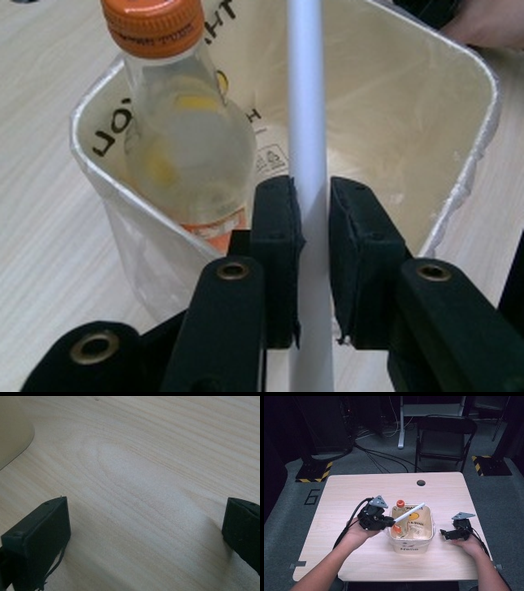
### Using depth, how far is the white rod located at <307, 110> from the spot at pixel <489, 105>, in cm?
12.0

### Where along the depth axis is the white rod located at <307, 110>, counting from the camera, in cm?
11.0

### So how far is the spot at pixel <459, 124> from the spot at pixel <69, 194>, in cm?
27.8

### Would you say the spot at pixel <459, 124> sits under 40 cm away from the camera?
Yes.

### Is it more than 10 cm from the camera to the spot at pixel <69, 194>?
Yes.

